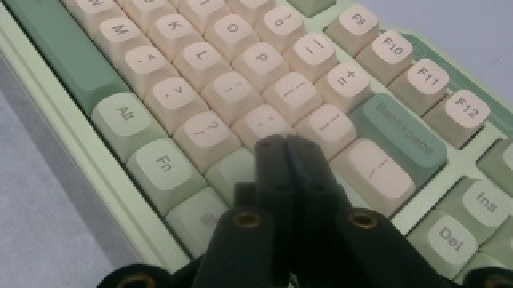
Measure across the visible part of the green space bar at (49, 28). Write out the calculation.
Real size ≈ 1.8 cm
Edge pixels: (32, 42), (69, 14)
Size in the image = √((69 − 32)² + (42 − 14)²) = 46 px
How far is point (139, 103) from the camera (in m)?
0.122
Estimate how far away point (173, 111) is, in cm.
12.0
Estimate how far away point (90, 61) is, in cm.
12.7
